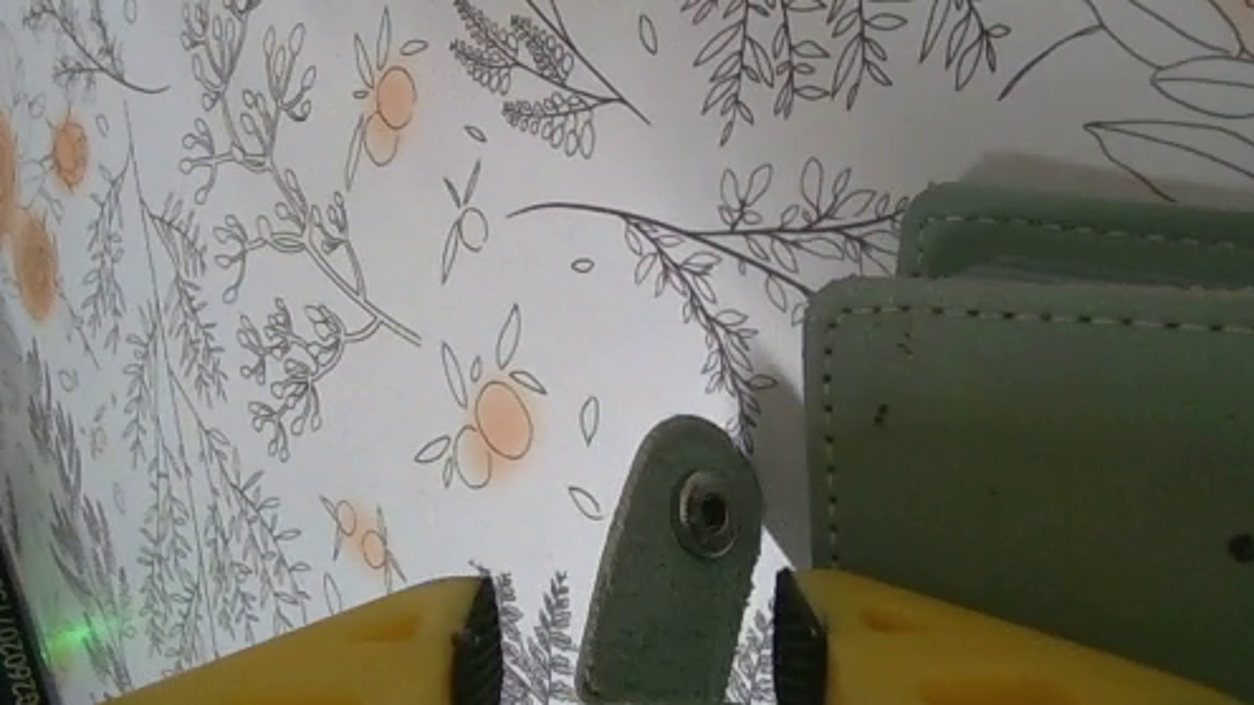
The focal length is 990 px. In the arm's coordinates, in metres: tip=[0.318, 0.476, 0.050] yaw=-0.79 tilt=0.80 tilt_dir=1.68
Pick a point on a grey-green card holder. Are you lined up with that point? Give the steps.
Grey-green card holder: pixel (1123, 471)
Spot straight below the gripper: (748, 567)
Gap right in the image ≈ 0.040 m
Gap up in the image ≈ 0.016 m
Image right, in the arm's axes = (cos(yaw), sin(yaw)) = (cos(-0.79), sin(-0.79)) = (0.704, -0.710)
Image up, in the arm's axes = (-sin(yaw), cos(yaw)) = (0.710, 0.704)
Move = gap right × image right + gap up × image up = 0.040 × (0.704, -0.710) + 0.016 × (0.710, 0.704) = (0.040, -0.017) m
Target = tip + move = (0.318, 0.476) + (0.040, -0.017) = (0.358, 0.459) m
Distance to move = √(0.040² + (-0.017)²) = 0.043 m
Lined up (within 0.02 m)? 0.043 ≥ 0.02, so no
